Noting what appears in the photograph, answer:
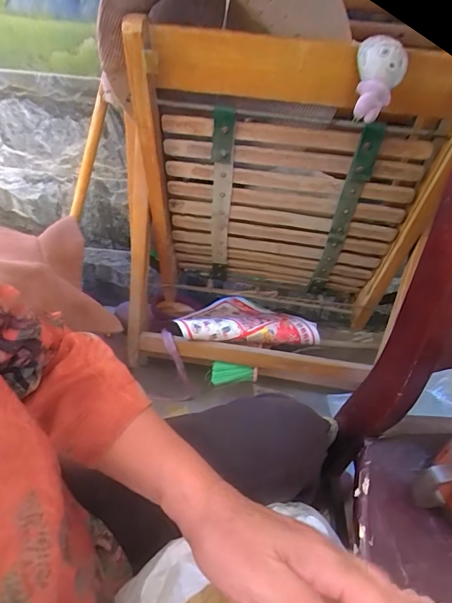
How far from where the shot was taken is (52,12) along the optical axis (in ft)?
2.146

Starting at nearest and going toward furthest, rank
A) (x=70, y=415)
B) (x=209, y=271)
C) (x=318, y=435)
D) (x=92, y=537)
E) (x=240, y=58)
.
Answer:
(x=70, y=415) < (x=92, y=537) < (x=318, y=435) < (x=240, y=58) < (x=209, y=271)

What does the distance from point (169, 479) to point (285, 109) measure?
525 millimetres

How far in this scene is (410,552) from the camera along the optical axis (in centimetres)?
35.3

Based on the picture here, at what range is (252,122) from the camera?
0.582 metres

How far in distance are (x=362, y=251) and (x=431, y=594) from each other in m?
0.542

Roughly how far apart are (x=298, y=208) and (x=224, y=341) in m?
0.316

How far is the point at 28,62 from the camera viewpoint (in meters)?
0.698

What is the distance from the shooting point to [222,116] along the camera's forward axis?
574mm

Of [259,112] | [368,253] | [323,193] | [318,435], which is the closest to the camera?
[318,435]

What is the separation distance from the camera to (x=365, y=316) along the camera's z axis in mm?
863

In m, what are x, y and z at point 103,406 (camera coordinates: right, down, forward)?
(-0.091, 0.079, 0.287)

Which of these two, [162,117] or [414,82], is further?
[162,117]

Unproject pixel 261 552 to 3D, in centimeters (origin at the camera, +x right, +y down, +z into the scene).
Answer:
(2.0, 14.2, 21.8)

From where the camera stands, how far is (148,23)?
50.7cm

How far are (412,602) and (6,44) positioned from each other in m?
0.965

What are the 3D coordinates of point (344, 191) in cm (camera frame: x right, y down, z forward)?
(20.2, -18.7, 65.6)

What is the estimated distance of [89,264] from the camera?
1.012 metres

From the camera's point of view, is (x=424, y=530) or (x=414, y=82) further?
(x=414, y=82)

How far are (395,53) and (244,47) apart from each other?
0.188 m

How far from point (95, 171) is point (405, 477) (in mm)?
791

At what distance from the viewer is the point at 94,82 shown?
70.8cm

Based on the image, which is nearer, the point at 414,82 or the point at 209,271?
the point at 414,82
